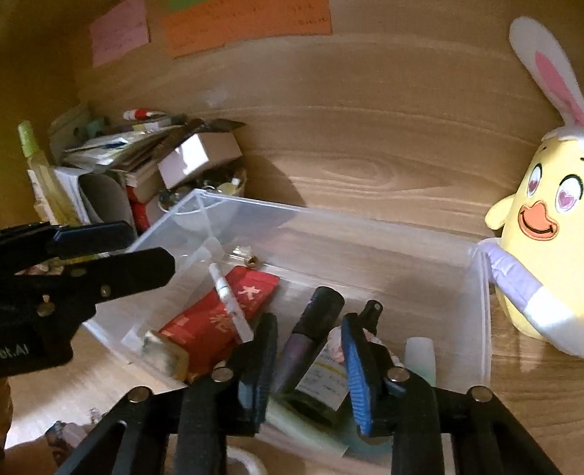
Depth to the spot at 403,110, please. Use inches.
Roughly 9.3 inches.
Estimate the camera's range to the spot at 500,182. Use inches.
Close to 9.1 inches.
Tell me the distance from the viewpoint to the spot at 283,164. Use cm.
32.6 centimeters, roughly.
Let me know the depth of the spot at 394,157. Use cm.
Its depth is about 27.1 centimeters.
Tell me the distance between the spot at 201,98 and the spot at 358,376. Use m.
approx 0.342 meters
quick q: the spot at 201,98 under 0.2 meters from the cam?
No.
